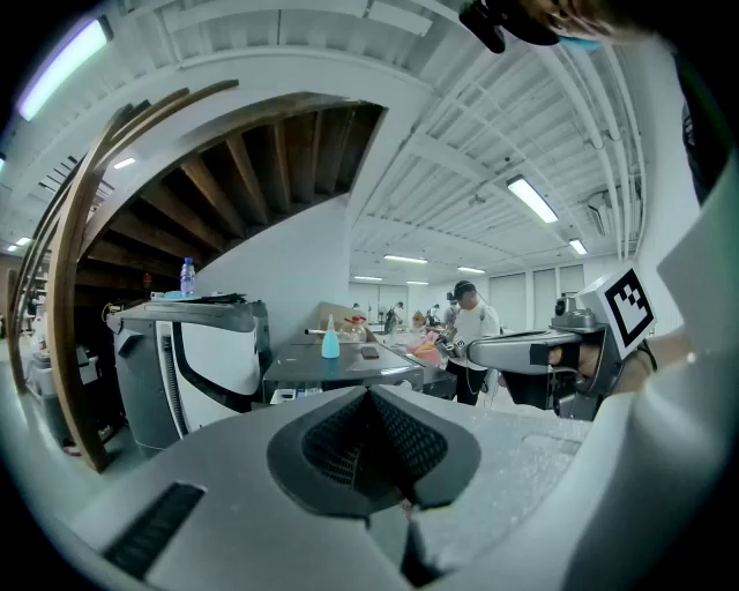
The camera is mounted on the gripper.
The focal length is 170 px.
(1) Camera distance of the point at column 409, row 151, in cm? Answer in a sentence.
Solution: In this image, the depth of the point at column 409, row 151 is roughly 121.0 cm.
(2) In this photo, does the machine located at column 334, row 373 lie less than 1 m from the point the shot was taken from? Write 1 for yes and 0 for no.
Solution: 1
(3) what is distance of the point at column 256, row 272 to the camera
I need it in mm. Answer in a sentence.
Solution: The distance between the lens and the point at column 256, row 272 is 1693 mm.
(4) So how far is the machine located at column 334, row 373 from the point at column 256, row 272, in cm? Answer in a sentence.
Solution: The direct distance between the machine located at column 334, row 373 and the point at column 256, row 272 works out to 161.7 cm.
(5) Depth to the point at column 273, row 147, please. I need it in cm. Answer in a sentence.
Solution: The point at column 273, row 147 is at a depth of 85.5 cm.
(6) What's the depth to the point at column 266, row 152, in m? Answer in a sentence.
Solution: The point at column 266, row 152 sits 0.894 m from the camera.
